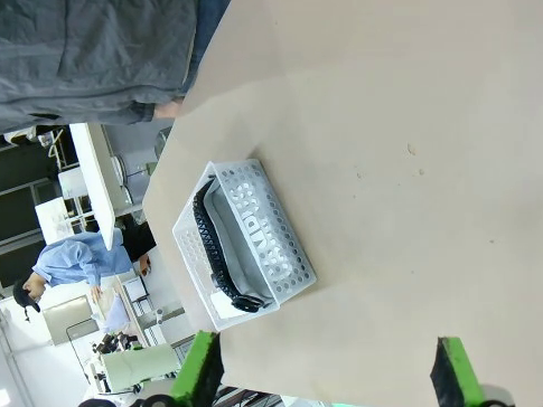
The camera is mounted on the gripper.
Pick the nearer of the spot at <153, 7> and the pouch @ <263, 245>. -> The pouch @ <263, 245>.
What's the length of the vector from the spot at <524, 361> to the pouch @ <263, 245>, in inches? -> 12.3 inches.
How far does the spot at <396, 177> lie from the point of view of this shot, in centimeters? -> 35.0 centimeters.
